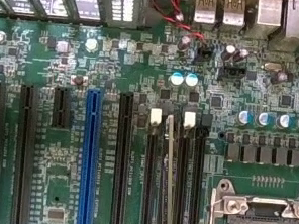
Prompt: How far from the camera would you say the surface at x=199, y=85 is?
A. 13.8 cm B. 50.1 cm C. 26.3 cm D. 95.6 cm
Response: C

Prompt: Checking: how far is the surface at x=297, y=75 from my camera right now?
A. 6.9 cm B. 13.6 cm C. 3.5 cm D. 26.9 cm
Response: D

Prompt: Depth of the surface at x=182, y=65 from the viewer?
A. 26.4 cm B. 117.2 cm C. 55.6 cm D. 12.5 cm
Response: A

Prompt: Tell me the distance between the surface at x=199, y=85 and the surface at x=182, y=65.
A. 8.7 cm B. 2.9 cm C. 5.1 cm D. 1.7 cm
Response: D

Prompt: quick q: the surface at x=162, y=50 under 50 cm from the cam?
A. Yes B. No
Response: A

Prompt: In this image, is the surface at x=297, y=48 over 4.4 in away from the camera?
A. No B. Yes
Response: B

